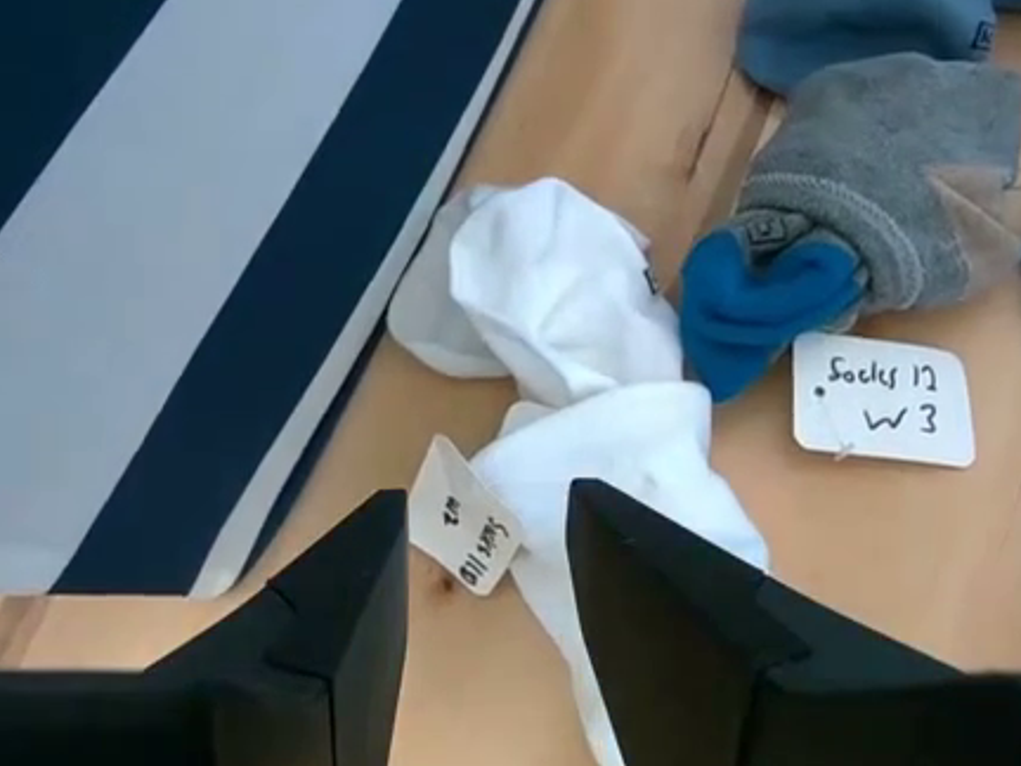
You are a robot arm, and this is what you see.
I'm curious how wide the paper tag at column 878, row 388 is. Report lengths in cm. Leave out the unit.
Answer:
4.8
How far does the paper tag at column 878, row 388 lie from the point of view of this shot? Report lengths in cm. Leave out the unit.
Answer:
22.4
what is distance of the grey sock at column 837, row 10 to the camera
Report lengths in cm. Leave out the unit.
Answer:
25.3
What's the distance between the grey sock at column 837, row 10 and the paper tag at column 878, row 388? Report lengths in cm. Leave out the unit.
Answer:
13.0
